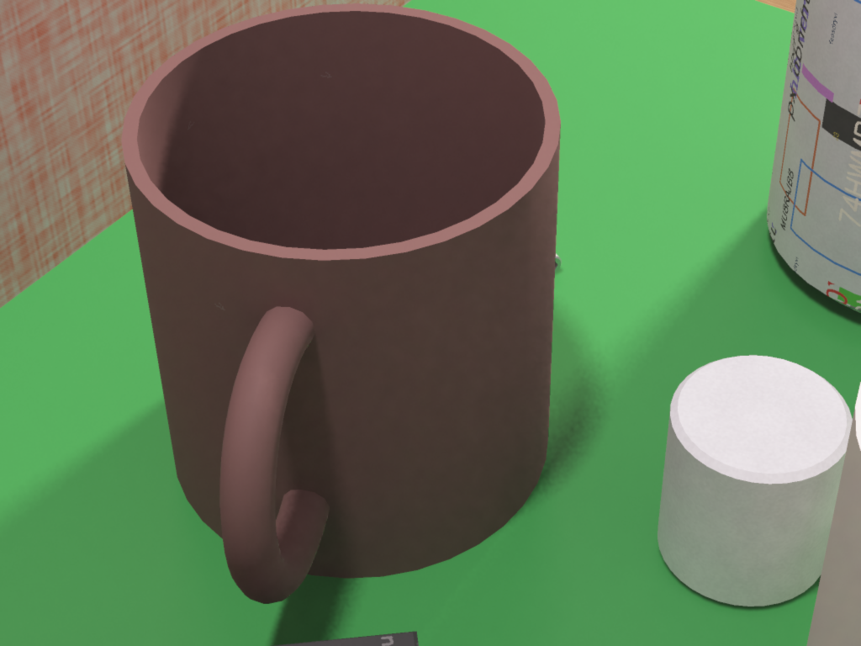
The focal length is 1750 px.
I need to know which of the cylinder at <751, 479> and point <767, 132> is farther from the camera.
1) the cylinder at <751, 479>
2) point <767, 132>
2
How far is the cylinder at <751, 479> located from the mug at <363, 329>?
1) 0.042 meters
2) 0.022 meters
3) 0.081 meters
3
Does the gap between the lens and the mug at <363, 329> exceed 0.1 meters?
1) Yes
2) No
1
Can you tell if point <777, 391> is more than 0.5 meters away from the camera?
1) No
2) Yes
1
Estimate depth: point <757, 395>.
1) 0.352 meters
2) 0.655 meters
1
What distance is point <857, 57> from the camera at?
1) 0.180 meters
2) 0.813 meters
3) 0.383 meters
3
